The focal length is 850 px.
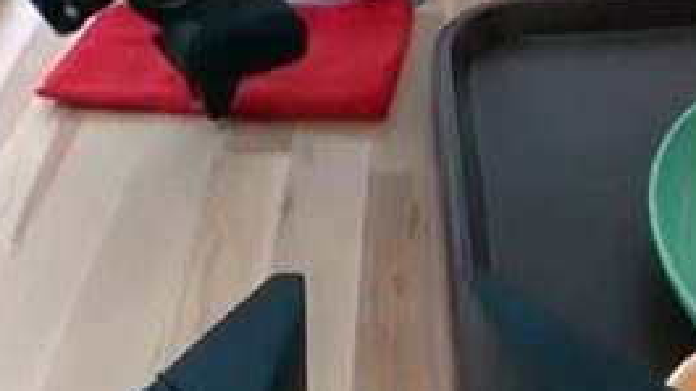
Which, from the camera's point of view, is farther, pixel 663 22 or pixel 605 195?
pixel 663 22

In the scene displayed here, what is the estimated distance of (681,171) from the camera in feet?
1.256

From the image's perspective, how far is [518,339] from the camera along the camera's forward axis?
86 mm

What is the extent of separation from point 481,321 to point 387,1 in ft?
1.650

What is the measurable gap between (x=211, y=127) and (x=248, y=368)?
432mm

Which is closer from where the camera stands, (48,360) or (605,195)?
(48,360)

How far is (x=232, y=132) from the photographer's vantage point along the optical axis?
493 mm

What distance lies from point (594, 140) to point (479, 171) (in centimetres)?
6.5

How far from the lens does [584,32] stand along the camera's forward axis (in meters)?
0.533

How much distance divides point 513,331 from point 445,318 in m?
0.288

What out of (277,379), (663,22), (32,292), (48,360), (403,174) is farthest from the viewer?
(663,22)

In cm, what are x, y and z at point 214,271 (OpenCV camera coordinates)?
(-6.5, 3.6, 40.9)

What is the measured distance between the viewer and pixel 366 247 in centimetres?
41.1

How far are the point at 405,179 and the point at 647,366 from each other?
0.513 ft

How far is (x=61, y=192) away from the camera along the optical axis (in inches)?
18.45

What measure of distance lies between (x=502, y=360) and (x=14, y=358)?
34.1 cm

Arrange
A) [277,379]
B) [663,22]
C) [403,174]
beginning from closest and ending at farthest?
[277,379] < [403,174] < [663,22]

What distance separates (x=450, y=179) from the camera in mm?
420

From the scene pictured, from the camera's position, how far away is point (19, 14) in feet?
2.098

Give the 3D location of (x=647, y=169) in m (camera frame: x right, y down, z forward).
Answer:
(0.149, -0.013, 0.429)

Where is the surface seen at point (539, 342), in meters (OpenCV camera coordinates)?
(0.019, 0.015, 0.086)

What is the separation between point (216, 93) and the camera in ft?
1.347

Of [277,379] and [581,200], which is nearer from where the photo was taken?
[277,379]
